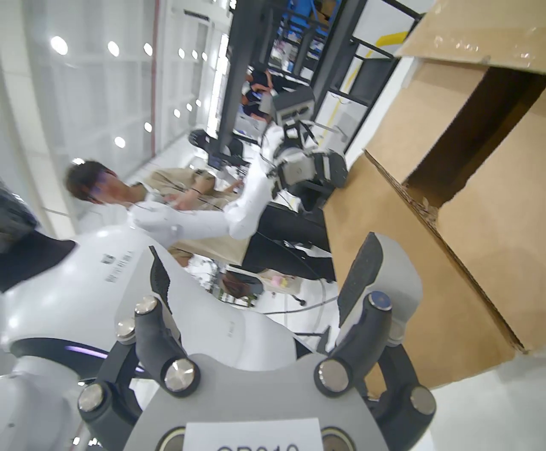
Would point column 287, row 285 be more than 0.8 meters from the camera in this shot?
yes
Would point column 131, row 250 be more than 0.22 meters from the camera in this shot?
yes
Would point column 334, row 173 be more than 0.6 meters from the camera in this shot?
no
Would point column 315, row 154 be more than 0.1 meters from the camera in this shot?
yes
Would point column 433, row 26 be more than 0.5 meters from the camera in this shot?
no
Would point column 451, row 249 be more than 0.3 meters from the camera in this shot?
no
